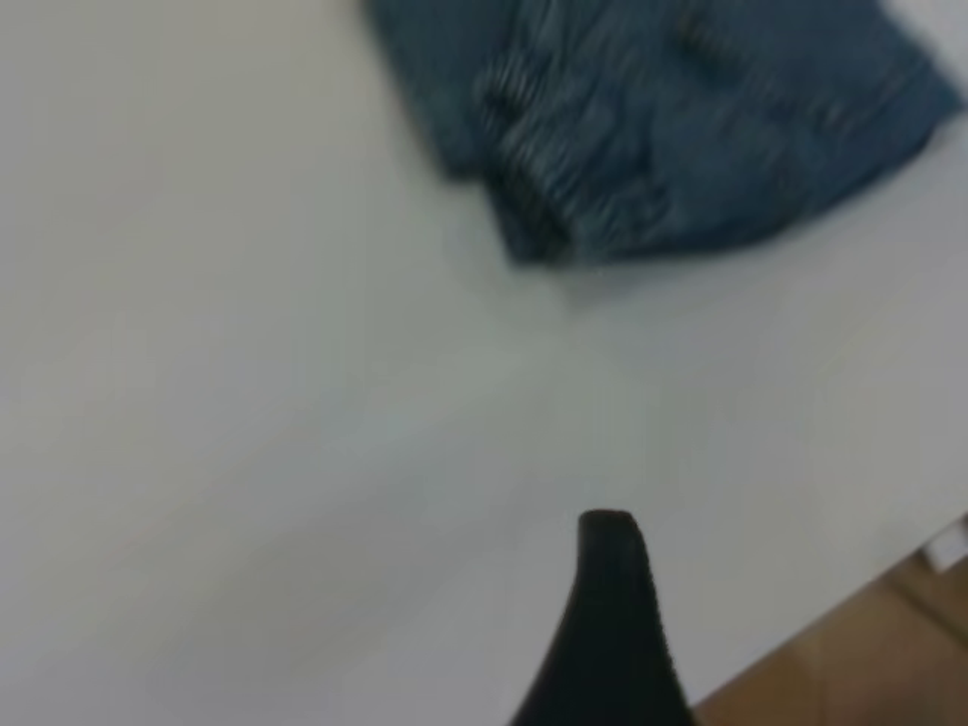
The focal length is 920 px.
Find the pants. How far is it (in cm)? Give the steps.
Location: (666, 105)
Endpoints: (427, 132), (933, 132)
Span in the image = 933 - 427 = 506 px
Physical span ≈ 27.3 cm
Distance from the camera = focal length · physical span / span in the image = 920 · 27.3 / 506 = 49.6 cm
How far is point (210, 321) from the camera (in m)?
0.487
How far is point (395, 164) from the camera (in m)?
0.533
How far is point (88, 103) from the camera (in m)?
0.557
